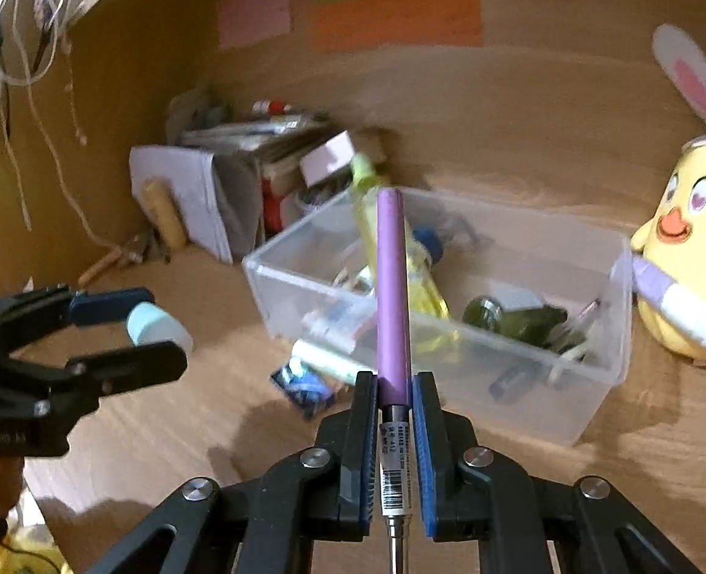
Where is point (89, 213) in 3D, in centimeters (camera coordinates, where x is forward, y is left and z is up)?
(44.7, 38.6, 10.7)

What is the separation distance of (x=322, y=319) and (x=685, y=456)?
273 mm

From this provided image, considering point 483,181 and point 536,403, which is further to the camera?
point 483,181

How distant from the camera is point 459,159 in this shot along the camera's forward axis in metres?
0.387

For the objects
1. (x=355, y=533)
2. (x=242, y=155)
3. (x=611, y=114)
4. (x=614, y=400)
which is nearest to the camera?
(x=355, y=533)

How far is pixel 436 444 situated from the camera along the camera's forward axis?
8.2cm

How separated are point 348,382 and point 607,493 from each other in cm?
21.4

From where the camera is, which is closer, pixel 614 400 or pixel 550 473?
pixel 550 473

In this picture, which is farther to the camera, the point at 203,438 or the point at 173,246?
the point at 173,246

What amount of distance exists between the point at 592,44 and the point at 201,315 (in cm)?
45.6

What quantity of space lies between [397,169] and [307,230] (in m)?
0.177

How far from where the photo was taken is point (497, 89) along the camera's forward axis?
0.321 m

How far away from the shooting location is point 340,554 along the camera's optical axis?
16.6 cm

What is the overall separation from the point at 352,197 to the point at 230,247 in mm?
162

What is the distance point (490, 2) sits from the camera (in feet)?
0.884

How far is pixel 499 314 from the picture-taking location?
9.57 inches

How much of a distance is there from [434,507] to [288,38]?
0.508m

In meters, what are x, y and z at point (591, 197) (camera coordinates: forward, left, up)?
(0.323, -0.240, 0.094)

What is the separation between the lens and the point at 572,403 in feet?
0.564

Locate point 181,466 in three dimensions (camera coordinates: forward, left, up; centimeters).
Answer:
(22.1, 12.1, -12.2)

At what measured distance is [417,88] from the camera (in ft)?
1.199

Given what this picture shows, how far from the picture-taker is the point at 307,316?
26.9 centimetres

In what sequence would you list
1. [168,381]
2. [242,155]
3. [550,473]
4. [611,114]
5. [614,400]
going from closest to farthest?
1. [168,381]
2. [550,473]
3. [614,400]
4. [611,114]
5. [242,155]
